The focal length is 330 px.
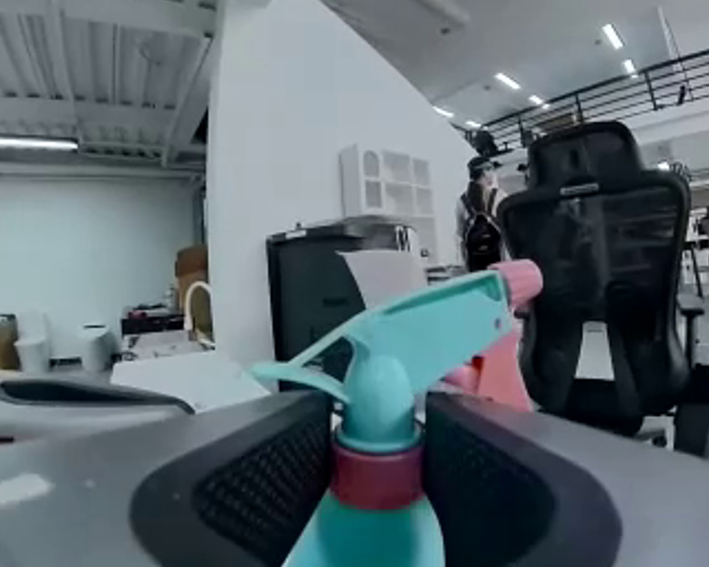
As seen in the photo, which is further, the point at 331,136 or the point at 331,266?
the point at 331,136

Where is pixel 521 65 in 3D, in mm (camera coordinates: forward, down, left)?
(5518, -4463, -3464)

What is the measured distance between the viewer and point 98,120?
8.925ft

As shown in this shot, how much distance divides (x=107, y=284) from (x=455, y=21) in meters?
7.419

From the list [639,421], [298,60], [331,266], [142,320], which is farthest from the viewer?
[298,60]

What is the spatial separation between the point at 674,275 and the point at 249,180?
65.63 inches

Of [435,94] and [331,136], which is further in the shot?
[435,94]

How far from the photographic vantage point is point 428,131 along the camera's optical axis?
140.96 inches

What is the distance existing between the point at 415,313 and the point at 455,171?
13.657 ft

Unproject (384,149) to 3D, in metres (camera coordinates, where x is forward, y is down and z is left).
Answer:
(2.894, -1.227, -0.267)

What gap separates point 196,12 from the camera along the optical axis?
1634 mm

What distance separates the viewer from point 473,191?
2235 mm

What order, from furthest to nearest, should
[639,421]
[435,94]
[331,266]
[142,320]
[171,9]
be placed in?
[435,94] > [142,320] > [171,9] > [331,266] > [639,421]

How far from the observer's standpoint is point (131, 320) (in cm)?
224.2

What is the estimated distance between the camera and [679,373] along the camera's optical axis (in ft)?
2.120

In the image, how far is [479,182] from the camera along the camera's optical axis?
220.6 centimetres

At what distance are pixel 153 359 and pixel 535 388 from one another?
1472mm

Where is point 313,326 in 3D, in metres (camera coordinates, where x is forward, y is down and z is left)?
(1.461, 0.189, 0.177)

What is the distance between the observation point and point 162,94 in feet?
8.943

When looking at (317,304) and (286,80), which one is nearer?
(317,304)

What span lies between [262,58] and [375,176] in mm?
1516

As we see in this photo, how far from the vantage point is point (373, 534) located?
0.096m

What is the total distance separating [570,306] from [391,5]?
21.155 ft
